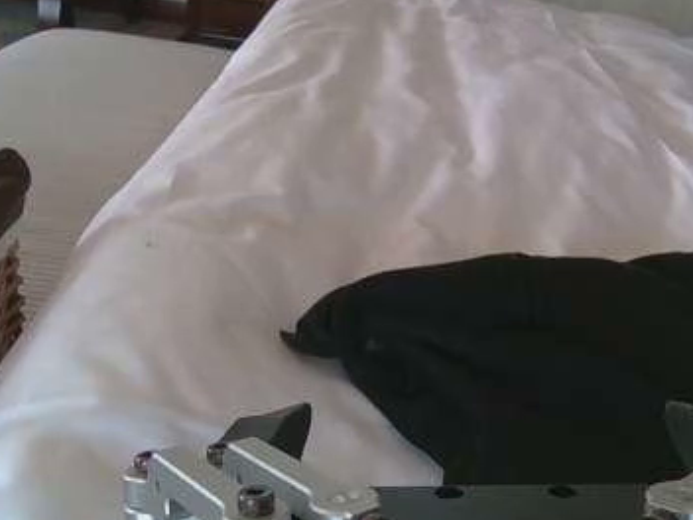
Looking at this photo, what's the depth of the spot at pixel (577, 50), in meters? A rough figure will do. 1.13 meters
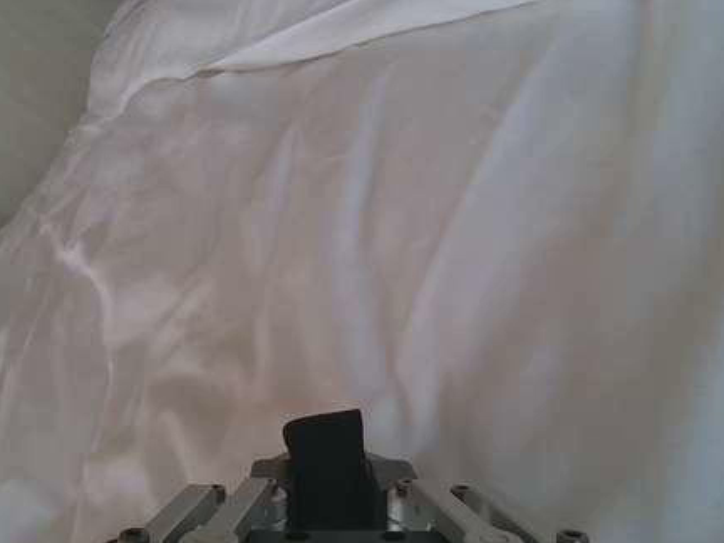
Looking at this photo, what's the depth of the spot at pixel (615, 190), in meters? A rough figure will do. 0.21 meters
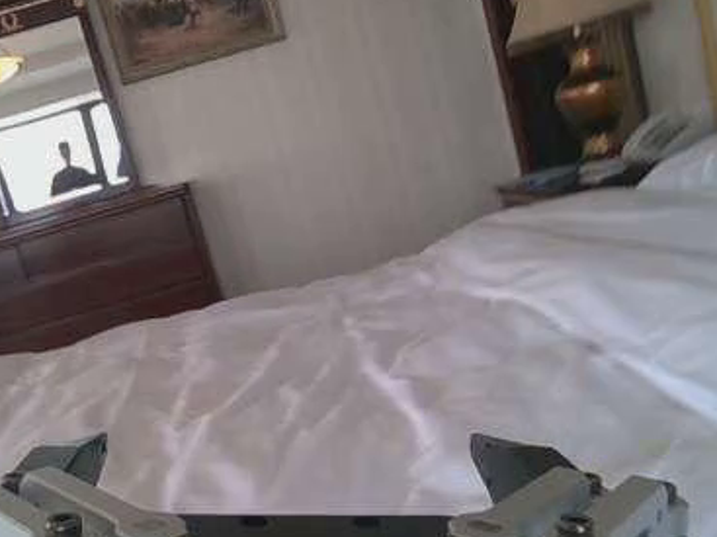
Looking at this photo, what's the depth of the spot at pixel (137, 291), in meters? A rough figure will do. 3.07 meters
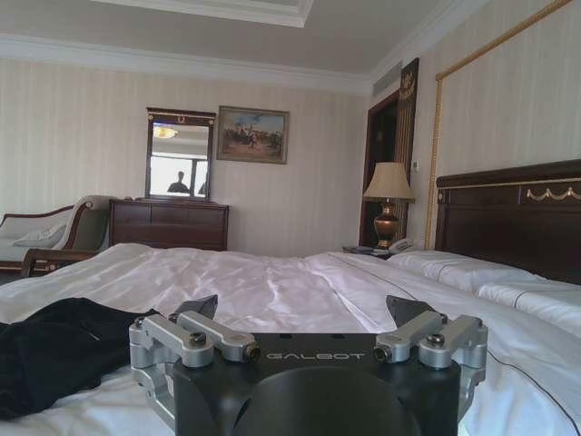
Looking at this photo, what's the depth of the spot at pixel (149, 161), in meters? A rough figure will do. 3.80 meters
